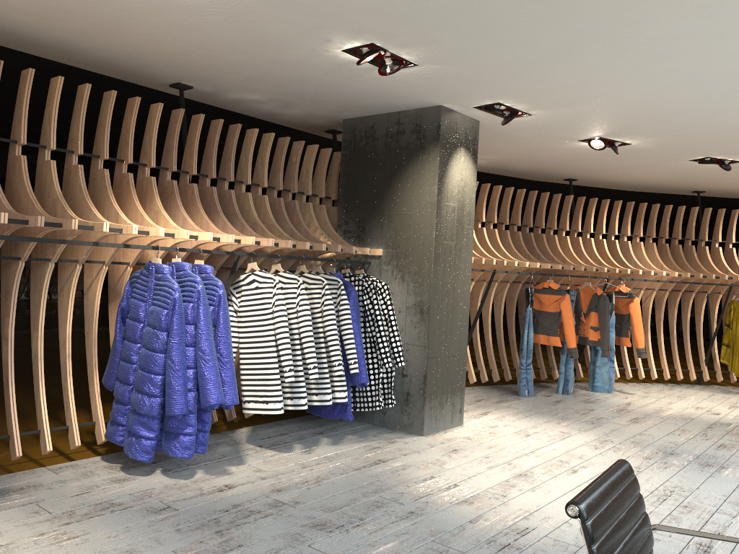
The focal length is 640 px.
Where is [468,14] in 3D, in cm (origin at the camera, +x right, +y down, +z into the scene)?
(54, -136, 347)

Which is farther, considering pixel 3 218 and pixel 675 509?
pixel 675 509

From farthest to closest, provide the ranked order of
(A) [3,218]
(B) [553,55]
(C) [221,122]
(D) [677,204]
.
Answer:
(D) [677,204] > (C) [221,122] > (B) [553,55] > (A) [3,218]

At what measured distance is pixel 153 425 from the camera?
3.97 meters

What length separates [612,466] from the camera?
5.78 ft

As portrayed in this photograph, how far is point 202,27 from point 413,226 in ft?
7.88

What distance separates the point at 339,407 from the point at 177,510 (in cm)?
194

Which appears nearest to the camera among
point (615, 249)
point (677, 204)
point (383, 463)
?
point (383, 463)

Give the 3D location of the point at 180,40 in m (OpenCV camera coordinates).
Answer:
(-1.23, -1.46, 4.14)

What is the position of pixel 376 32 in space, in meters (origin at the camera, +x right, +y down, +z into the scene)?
(0.04, -1.39, 3.80)

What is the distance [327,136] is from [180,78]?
2.16 metres

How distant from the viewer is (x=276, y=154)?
5782 mm

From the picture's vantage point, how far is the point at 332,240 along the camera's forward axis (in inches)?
229

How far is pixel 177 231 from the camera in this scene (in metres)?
4.17

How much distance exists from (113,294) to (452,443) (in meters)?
2.86

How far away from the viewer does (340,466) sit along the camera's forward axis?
14.5 feet

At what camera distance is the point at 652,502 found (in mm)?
4026

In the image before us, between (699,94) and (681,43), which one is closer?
(681,43)

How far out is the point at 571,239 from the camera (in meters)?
8.76

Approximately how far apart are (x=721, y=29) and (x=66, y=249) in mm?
4259

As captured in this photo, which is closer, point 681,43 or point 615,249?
point 681,43

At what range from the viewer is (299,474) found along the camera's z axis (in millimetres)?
4189

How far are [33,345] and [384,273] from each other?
2.80 meters
